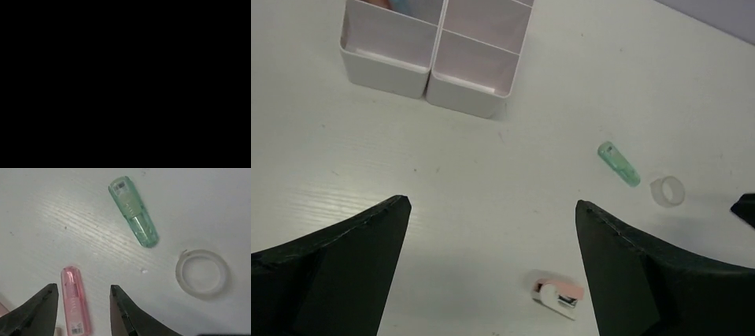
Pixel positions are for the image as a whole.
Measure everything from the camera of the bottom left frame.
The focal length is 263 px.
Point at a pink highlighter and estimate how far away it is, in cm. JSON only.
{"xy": [75, 312], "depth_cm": 30.8}
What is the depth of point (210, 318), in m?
0.272
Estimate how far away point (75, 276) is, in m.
0.311
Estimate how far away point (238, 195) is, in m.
0.272
